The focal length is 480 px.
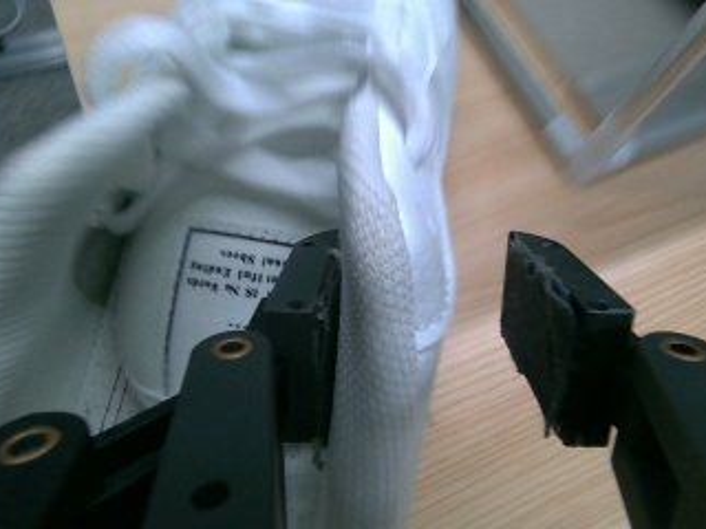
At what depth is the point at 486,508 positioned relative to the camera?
0.144 metres

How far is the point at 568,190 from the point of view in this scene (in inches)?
7.54

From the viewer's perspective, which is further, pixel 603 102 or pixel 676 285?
pixel 603 102

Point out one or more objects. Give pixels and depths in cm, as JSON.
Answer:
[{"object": "heel wall", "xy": [384, 307], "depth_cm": 8.4}]

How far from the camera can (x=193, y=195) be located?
0.141m

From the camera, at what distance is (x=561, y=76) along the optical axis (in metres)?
0.211

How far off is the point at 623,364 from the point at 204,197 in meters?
0.115

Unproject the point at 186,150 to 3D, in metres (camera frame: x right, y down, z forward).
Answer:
(-0.048, -0.033, 0.140)

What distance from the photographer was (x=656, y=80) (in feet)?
0.461

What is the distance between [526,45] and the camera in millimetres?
217

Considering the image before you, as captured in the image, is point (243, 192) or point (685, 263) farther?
point (685, 263)

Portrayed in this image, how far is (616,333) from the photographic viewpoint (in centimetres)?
7.0

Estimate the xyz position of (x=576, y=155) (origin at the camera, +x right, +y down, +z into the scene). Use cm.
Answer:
(8.8, -4.3, 18.4)

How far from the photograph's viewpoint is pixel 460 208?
184 millimetres

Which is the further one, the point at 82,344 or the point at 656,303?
the point at 656,303

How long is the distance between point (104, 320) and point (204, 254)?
39 mm

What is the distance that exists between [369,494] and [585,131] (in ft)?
0.585

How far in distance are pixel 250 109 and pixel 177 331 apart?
0.222 ft
